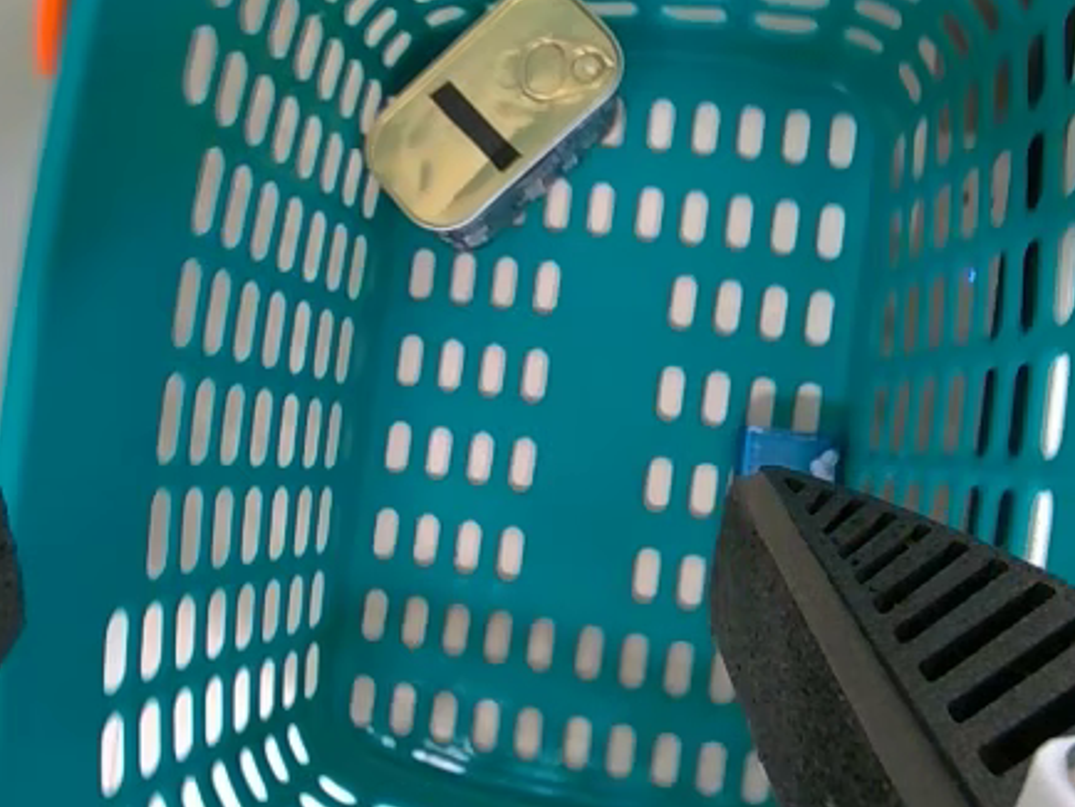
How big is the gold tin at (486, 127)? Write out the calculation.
True span ≈ 10.1 cm
Edges: (402, 209), (598, 20)
Span in the image = √((598 − 402)² + (209 − 20)²) = 272 px
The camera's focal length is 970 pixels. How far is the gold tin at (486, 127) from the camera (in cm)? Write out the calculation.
Distance from the camera = focal length × true span ÷ span in the image = 970 × 10.1 ÷ 272 = 36.0 cm
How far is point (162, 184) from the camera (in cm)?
26.2
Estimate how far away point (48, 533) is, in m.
0.235
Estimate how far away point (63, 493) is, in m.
0.240
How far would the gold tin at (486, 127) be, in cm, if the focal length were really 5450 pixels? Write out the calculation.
Distance from the camera = focal length × true span ÷ span in the image = 5450 × 10.1 ÷ 272 = 202.4 cm
